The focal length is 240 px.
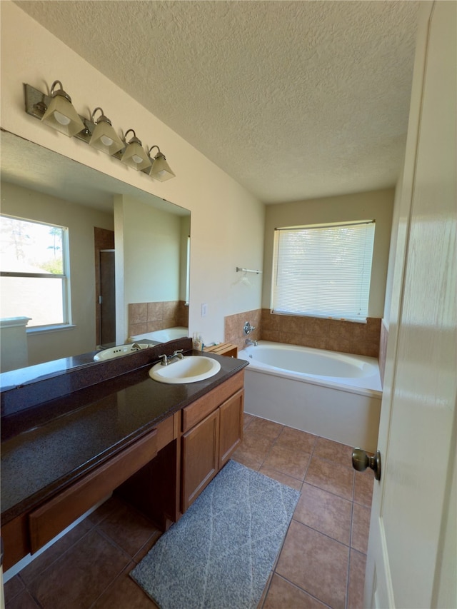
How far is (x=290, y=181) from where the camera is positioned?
102 inches

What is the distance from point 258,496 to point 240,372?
0.83 metres

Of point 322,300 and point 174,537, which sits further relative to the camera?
point 322,300

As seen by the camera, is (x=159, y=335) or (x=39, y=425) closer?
(x=39, y=425)

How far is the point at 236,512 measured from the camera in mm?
1498

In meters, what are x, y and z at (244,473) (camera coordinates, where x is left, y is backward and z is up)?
(-0.12, -1.80, -1.29)

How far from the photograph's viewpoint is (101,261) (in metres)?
1.38

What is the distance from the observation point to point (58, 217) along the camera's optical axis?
119 centimetres

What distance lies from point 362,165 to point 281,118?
1.09 metres

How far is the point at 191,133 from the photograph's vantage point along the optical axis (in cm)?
178

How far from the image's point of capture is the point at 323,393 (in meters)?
2.23

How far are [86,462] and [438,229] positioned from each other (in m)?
1.13

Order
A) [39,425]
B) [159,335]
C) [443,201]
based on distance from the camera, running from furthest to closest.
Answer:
[159,335] → [39,425] → [443,201]

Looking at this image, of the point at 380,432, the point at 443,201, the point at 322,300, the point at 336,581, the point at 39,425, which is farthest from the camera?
the point at 322,300

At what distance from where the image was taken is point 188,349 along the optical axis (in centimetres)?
205

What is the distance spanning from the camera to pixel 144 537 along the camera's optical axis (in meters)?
1.34

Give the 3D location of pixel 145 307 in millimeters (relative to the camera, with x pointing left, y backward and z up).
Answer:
(614, -1739, -21)

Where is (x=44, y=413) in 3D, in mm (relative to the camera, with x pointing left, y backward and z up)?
(821, -1052, -485)

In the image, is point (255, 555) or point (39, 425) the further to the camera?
point (255, 555)

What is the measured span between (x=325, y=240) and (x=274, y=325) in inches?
53.5

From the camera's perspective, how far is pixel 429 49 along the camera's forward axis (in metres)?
0.53

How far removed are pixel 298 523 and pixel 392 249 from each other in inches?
93.0

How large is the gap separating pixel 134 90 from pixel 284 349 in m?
2.96
